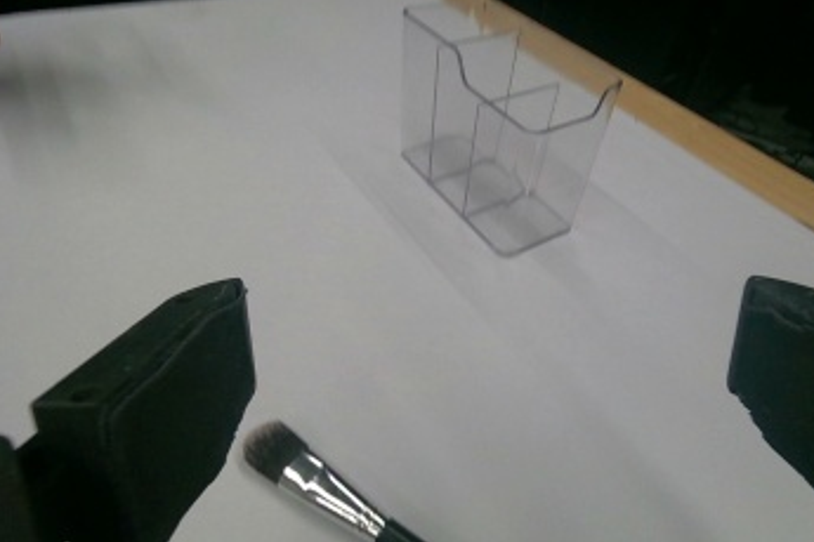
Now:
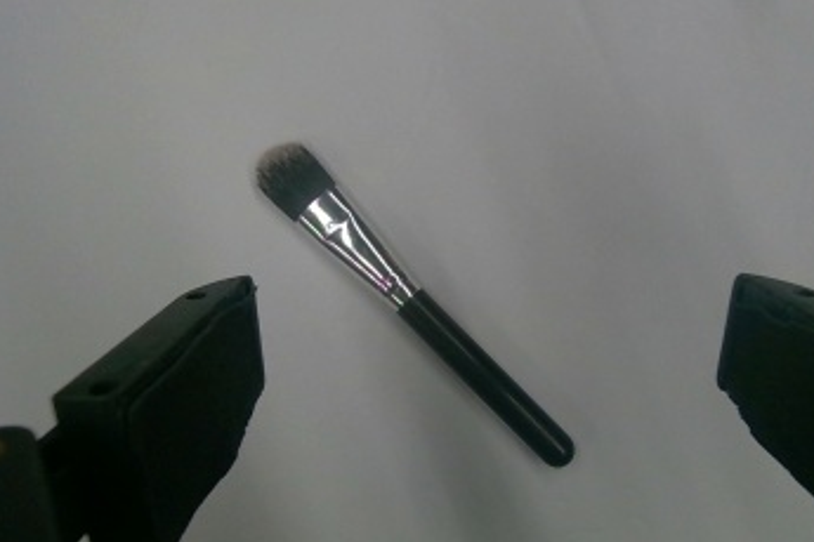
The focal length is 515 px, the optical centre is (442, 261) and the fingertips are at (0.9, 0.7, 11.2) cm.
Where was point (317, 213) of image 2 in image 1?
[295, 469]
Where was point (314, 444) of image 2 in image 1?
out of view
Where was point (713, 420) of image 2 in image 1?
out of view
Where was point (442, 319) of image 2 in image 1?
[416, 537]
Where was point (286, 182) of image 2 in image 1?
[268, 450]
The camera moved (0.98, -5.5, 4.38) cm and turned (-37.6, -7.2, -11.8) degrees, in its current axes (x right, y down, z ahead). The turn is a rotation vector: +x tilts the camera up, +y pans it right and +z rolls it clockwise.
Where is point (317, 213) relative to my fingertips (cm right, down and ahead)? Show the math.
In image 1: (295, 469)
Lens distortion: small
With the camera's turn undone = (295, 469) rotated by (37.6, 7.2, 11.8) degrees = (365, 92)
Parallax in y = 92 - 213 = -121 px
Pixels from centre = 92 - 261 = -169 px
Depth = (focal length * move down - pixels from centre * move ahead) / parallax = (515 * (-5.5) - (-169) * 4.38) / (-121) = (-2832.5 - (-740.22)) / (-121) = -2092.28 / (-121) = 17.3 cm
Right of the camera = (x - centre x) * depth / focal length = (317 - 442) * 17.3 / 515 = -4.2 cm
Down from the camera = (y - centre y) * depth / focal length = (213 - 261) * 17.3 / 515 = -1.6 cm
From the fingertips = (right, down, depth) - fingertips = (-4.2, -1.6, 17.3) - (0.9, 0.7, 11.2) = (-5.1, -2.3, 6.1) cm
If I closed now, would that point be between the fingertips? no
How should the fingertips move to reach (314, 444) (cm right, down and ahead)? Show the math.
In image 1: out of view, so can't triangulate
Estimated depth: about 17.4 cm
Right of the camera = (x - centre x) * depth / focal length = (314 - 442) * 17.4 / 515 = -4.3 cm
Down from the camera = (y - centre y) * depth / focal length = (444 - 261) * 17.4 / 515 = 6.2 cm
From the fingertips = (right, down, depth) - fingertips = (-4.3, 6.2, 17.4) - (0.9, 0.7, 11.2) = (-5.2, 5.5, 6.2) cm
If I closed now, would that point be between the fingertips? no
